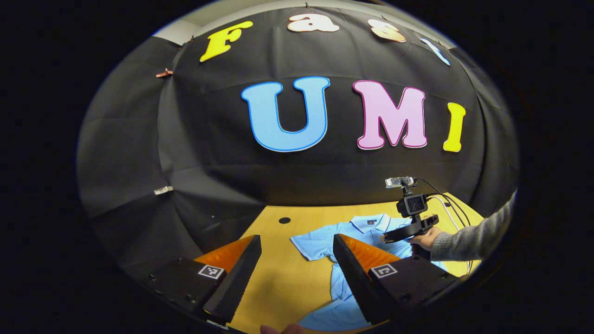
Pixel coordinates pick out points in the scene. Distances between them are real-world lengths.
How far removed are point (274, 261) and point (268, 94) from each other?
67.4cm

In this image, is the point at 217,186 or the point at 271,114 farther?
the point at 217,186

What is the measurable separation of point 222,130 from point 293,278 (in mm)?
681

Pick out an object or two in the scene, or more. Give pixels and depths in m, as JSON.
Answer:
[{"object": "black cloth wall", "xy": [324, 176], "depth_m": 0.615}]

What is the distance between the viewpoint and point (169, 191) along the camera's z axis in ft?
1.615

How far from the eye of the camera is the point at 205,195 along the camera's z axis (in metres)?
0.610

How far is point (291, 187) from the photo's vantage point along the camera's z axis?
0.664m

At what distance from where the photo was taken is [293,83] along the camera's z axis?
0.482m

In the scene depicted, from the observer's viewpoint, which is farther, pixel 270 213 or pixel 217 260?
pixel 270 213

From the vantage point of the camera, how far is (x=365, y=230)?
472 mm

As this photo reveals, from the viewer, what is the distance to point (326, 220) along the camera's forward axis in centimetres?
59.6

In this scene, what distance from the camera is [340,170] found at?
1.941 feet

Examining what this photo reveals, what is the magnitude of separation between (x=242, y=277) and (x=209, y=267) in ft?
0.089

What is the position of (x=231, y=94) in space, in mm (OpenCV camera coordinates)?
(-274, -371, 521)

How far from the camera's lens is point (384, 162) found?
1.797 ft

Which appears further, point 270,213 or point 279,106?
point 270,213

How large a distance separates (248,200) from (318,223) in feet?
1.200

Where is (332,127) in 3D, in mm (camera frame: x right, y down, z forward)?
(142, -181, 526)
